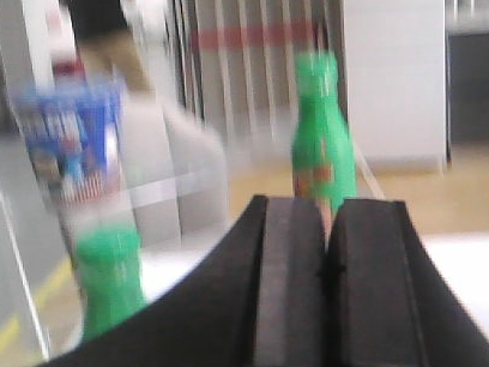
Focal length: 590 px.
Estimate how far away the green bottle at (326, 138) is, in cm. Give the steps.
True span: about 5.9 cm
Endpoints: (293, 142), (349, 137)
Span in the image = sqrt((349 - 293)^2 + (142 - 137)^2) = 56 px
Distance from the camera = focal length * true span / span in the image = 590 * 5.9 / 56 = 62.2 cm
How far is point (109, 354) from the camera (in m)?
0.068
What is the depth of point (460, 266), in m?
0.977
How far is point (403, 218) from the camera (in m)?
0.105
